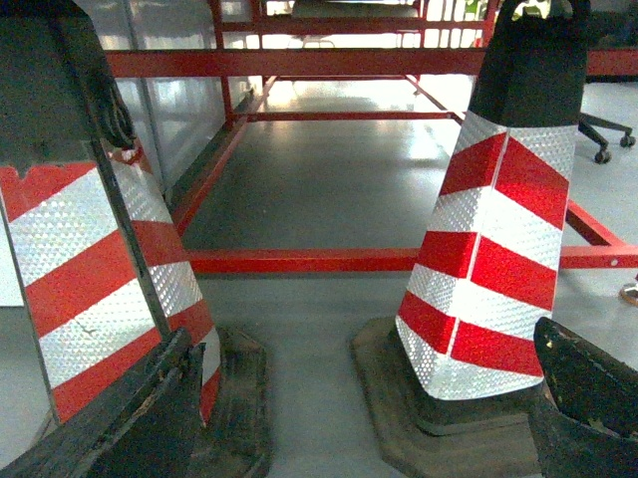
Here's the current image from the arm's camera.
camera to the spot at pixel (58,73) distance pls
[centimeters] About 34.0 cm from the camera.
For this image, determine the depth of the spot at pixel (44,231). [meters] The camera is 0.406 m from the spot at pixel (44,231).
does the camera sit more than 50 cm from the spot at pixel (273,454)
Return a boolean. true
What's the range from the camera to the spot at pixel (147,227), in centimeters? It's roughly 47.0 cm from the lens.
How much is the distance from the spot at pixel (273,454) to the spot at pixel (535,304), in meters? 0.471 m
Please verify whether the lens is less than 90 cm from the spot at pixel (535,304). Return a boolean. true
